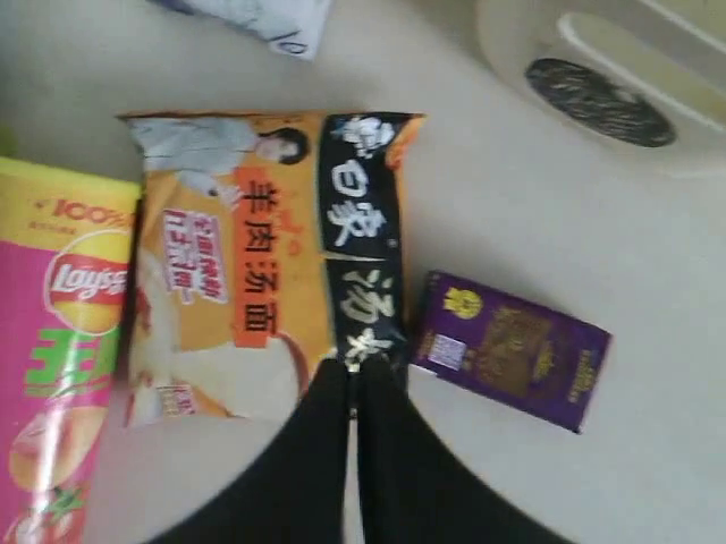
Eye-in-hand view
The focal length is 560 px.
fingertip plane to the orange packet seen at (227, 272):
13 centimeters
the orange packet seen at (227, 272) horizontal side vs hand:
left
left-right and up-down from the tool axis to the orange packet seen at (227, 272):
left 6 centimeters; down 3 centimeters
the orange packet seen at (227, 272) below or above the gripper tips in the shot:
above
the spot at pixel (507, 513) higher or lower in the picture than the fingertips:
lower
